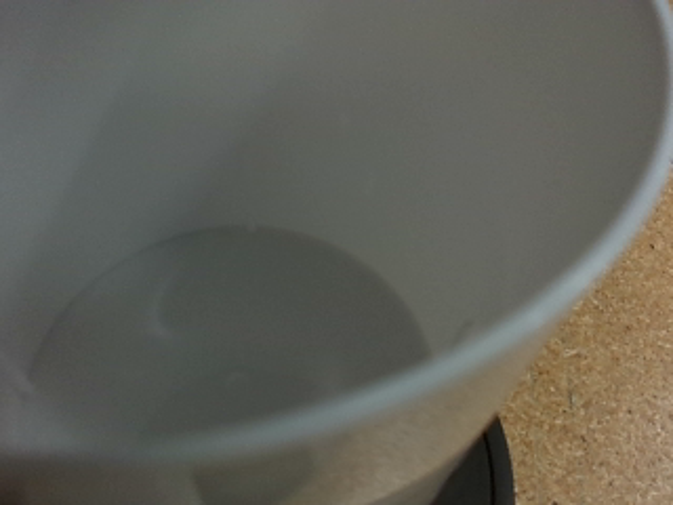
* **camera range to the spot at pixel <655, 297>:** 21.5 cm
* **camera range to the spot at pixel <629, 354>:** 20.1 cm
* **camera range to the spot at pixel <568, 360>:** 20.0 cm
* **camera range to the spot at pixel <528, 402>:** 19.1 cm
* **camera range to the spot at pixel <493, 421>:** 16.5 cm
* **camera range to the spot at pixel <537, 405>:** 19.0 cm
